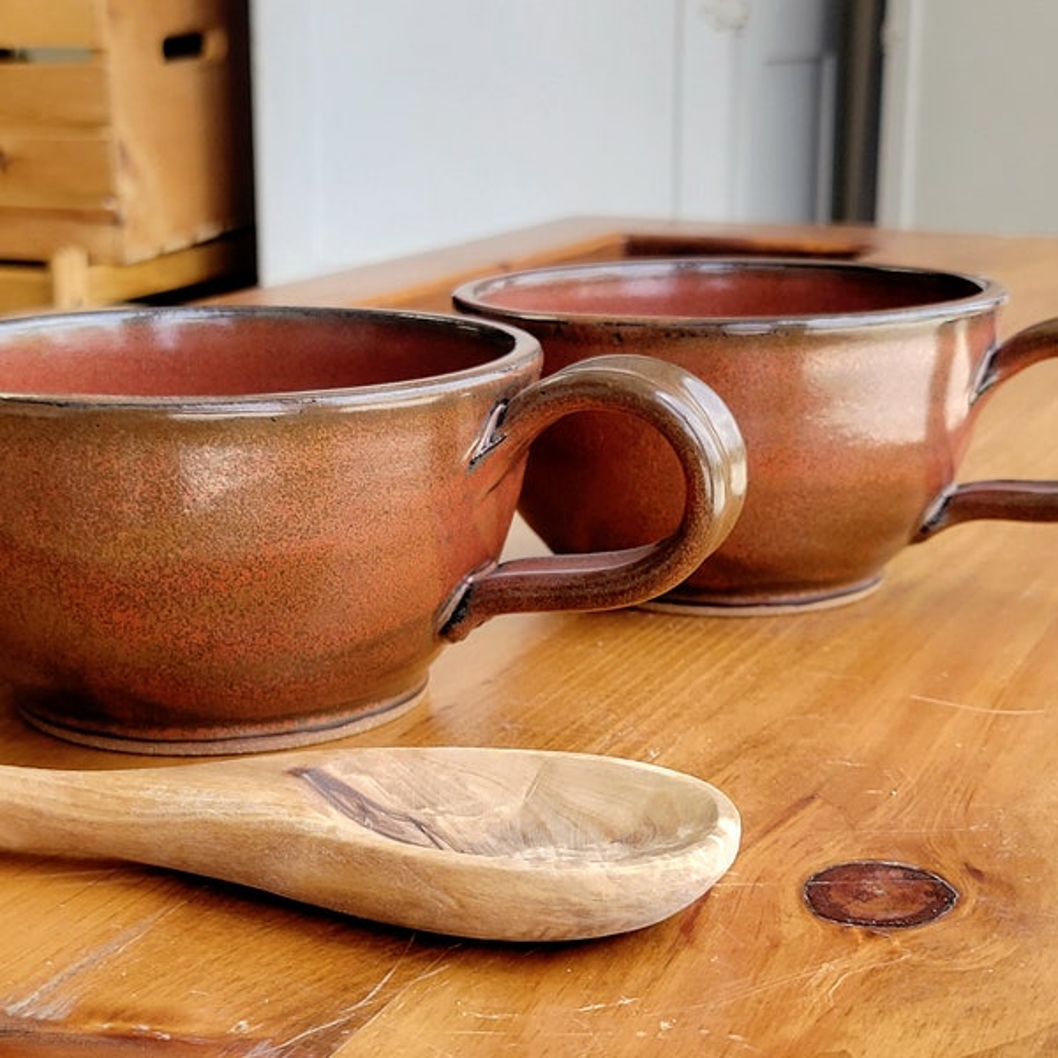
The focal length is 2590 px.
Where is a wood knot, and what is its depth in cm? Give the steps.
Position in the image: (879, 894)
Endpoints: (804, 893), (958, 898)
Span in the image = √((958 − 804)² + (898 − 893)²) = 154 px
Actual span ≈ 2.9 cm
Distance from the camera = focal length × actual span ÷ span in the image = 2590 × 2.9 ÷ 154 = 48.8 cm
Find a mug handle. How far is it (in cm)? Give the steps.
Position in the image: (625, 566)
Endpoints: (455, 640), (706, 387)
Span in the image = √((706 − 455)² + (640 − 387)²) = 356 px
Actual span ≈ 7.4 cm
Distance from the camera = focal length × actual span ÷ span in the image = 2590 × 7.4 ÷ 356 = 53.8 cm
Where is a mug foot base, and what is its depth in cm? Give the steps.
Position in the image: (226, 737)
Endpoints: (29, 723), (424, 695)
Span in the image = √((424 − 29)² + (723 − 695)²) = 396 px
Actual span ≈ 8.4 cm
Distance from the camera = focal length × actual span ÷ span in the image = 2590 × 8.4 ÷ 396 = 54.9 cm
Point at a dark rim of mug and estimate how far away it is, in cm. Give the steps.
Position in the image: (764, 321)
Endpoints: (452, 295), (1002, 295)
Span in the image = 1002 − 452 = 550 px
Actual span ≈ 13.5 cm
Distance from the camera = focal length × actual span ÷ span in the image = 2590 × 13.5 ÷ 550 = 63.6 cm
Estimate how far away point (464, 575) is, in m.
0.557
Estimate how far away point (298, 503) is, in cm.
52.0
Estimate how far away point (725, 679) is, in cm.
60.3
